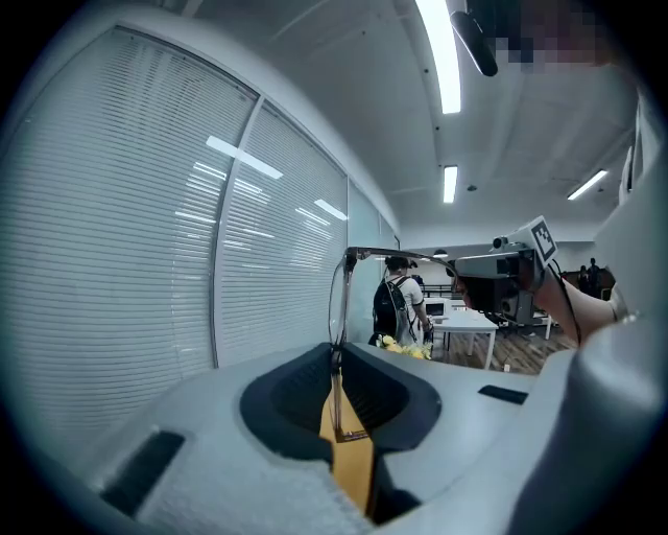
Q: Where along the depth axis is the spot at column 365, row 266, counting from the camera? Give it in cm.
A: Close to 184.7 cm.
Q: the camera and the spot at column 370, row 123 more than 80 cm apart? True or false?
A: true
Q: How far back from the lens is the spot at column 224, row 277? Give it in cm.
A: Somewhere near 58.7 cm.
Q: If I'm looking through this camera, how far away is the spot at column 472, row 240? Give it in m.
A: Looks like 3.235 m.
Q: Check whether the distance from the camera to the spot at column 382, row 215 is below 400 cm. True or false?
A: true
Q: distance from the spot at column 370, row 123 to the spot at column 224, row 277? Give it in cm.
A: About 256.0 cm apart.
